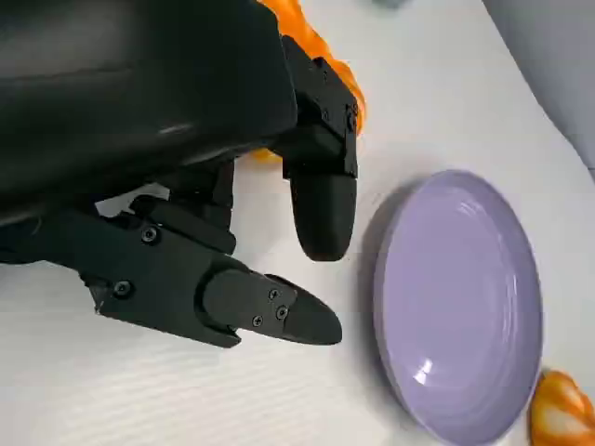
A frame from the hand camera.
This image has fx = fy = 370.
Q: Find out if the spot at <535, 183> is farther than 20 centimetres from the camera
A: Yes
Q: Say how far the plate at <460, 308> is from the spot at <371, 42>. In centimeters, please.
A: 21.6
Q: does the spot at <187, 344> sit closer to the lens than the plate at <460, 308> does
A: Yes
